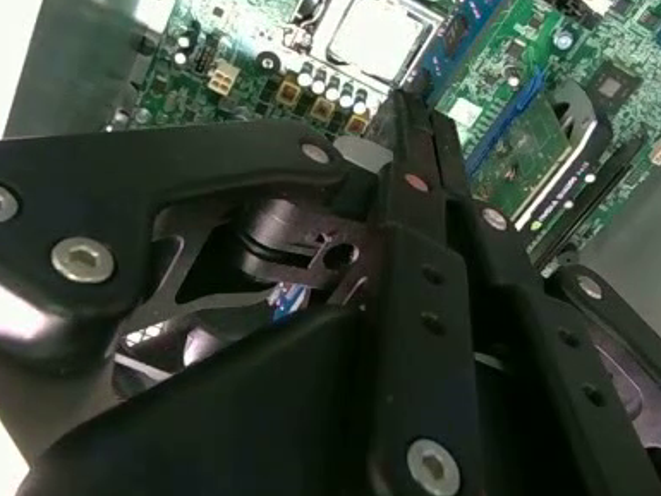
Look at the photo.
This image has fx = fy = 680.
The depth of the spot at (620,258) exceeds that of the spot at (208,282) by nine inches.
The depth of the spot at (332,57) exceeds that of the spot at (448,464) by nine inches.
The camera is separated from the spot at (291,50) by twelve inches.
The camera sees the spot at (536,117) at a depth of eleven inches.
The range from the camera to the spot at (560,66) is twelve inches.
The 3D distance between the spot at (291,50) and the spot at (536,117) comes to five inches.
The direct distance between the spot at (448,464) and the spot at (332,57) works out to ten inches.
